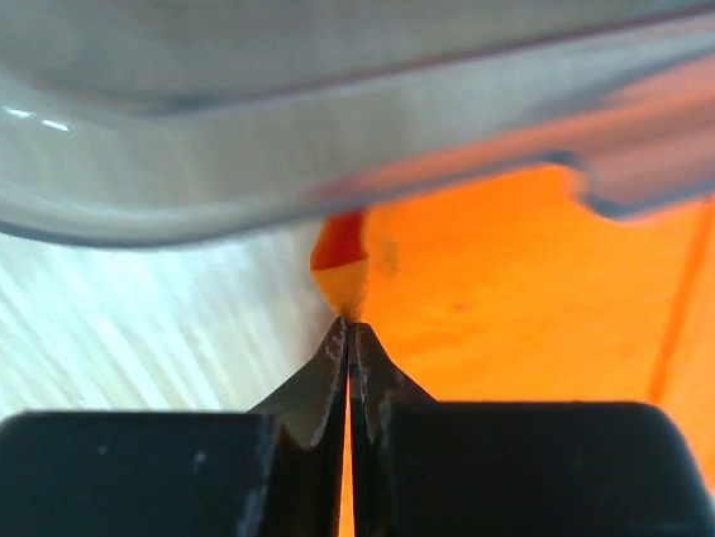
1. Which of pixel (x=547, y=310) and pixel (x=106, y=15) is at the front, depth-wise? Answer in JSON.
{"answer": "pixel (x=106, y=15)"}
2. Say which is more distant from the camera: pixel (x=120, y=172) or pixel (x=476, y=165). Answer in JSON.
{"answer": "pixel (x=476, y=165)"}
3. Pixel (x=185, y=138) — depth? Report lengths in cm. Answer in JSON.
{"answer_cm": 14.3}
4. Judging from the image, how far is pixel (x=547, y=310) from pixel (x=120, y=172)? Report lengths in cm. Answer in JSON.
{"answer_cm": 18.6}
